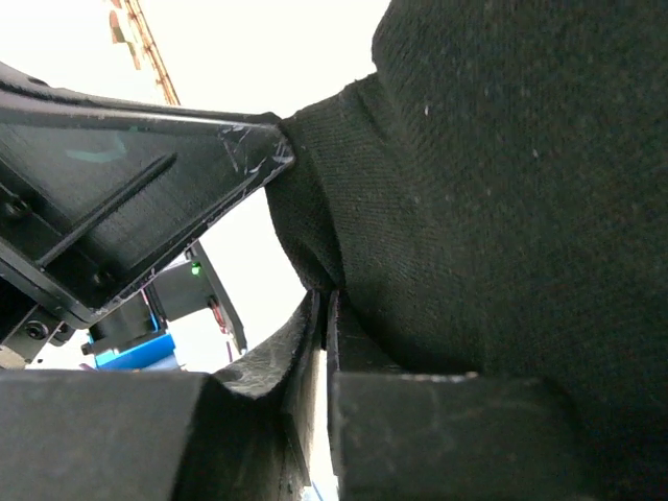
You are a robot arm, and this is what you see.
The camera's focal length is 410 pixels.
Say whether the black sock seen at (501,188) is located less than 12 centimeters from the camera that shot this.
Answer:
yes
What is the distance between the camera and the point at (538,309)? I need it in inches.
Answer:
About 2.7 inches from the camera.
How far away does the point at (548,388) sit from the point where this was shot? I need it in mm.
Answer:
34 millimeters or so.
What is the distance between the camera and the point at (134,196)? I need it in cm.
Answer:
Approximately 13.0 centimeters.
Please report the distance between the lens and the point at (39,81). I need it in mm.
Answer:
Somewhere near 135 millimeters.
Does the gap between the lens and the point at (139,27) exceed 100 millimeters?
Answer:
yes
